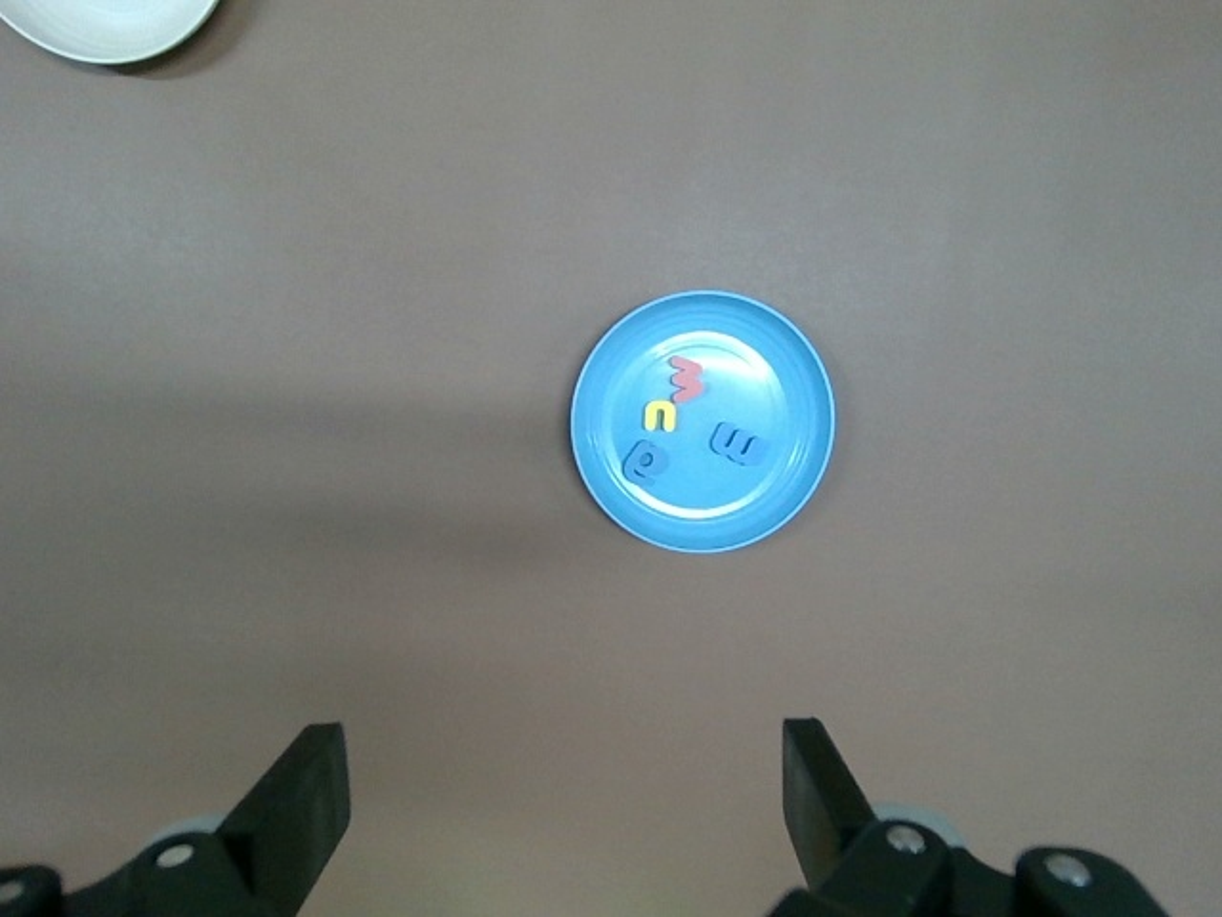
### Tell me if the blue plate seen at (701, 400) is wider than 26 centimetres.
No.

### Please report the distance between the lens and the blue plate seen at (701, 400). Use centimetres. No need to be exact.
57 centimetres.

